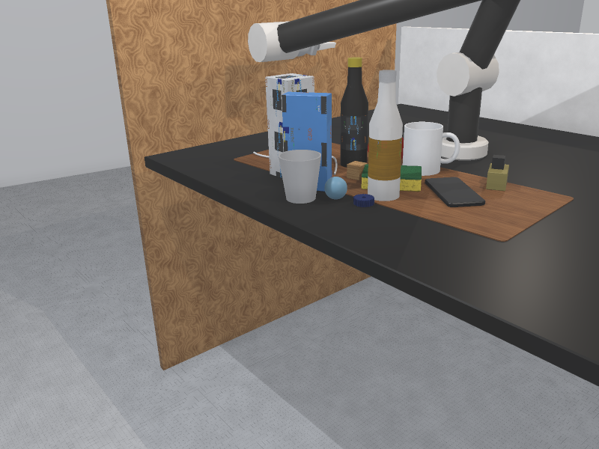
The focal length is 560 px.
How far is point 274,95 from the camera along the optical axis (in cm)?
111.6

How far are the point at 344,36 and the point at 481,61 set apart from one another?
31.7cm

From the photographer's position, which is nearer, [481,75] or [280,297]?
[481,75]

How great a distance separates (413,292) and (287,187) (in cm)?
36.0

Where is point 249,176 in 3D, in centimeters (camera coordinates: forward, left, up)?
(119.4, 10.7, 10.2)

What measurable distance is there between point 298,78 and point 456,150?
361 millimetres

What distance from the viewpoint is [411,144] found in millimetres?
1153

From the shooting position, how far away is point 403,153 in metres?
1.192

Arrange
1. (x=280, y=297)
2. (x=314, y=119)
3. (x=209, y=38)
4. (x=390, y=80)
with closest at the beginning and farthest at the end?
(x=390, y=80) < (x=314, y=119) < (x=209, y=38) < (x=280, y=297)

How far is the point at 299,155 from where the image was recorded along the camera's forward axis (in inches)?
41.96

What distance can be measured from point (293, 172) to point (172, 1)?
2.097 feet

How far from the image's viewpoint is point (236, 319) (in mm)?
1780

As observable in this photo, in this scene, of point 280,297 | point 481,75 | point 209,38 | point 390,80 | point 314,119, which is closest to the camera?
point 390,80

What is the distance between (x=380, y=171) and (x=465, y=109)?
1.176 ft

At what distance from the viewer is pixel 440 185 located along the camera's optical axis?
108.2 centimetres

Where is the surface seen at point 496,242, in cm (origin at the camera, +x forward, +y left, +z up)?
(85.7, -30.4, -2.8)

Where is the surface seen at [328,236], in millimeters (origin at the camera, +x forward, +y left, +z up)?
(894, -46, -20)

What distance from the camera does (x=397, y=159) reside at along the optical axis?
1.009 metres

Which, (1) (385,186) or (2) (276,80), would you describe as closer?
(1) (385,186)

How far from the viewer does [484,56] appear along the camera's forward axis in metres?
1.182

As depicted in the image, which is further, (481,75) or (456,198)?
(481,75)

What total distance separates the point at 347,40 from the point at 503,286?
1.213m

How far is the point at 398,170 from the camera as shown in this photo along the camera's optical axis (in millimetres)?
1021
